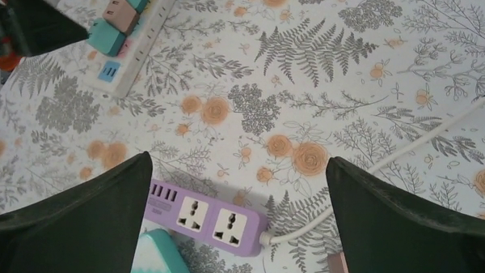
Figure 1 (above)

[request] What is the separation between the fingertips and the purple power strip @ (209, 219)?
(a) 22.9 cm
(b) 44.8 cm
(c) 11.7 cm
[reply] a
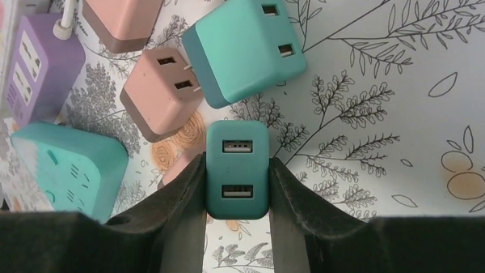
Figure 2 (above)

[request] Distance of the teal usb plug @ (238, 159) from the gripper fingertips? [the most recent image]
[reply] 2.2 cm
